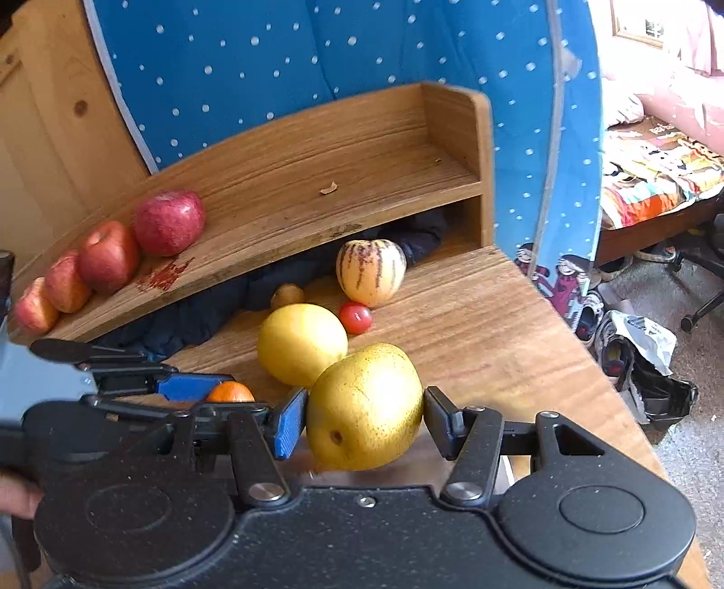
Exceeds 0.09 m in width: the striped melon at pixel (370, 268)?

no

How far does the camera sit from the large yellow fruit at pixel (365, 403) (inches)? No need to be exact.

5 in.

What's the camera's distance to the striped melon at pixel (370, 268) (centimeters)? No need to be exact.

I'd estimate 24 cm.

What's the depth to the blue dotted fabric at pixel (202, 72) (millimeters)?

I'd say 217 mm.

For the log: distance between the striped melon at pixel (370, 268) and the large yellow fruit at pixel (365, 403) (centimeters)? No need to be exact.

Close to 14 cm.

